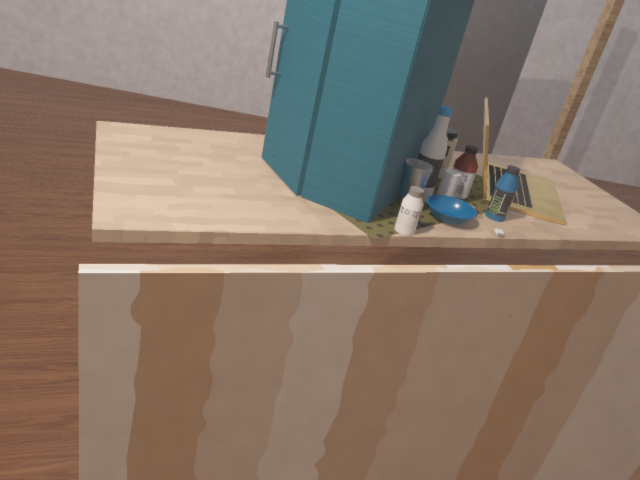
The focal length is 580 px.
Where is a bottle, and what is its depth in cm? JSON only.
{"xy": [435, 148], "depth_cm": 135.0}
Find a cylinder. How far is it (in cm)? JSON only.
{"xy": [449, 182], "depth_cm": 139.4}
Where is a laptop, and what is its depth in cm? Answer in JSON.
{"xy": [531, 187], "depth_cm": 164.0}
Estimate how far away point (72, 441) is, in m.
1.69
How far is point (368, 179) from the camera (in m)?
1.22
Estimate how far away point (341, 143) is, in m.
1.21
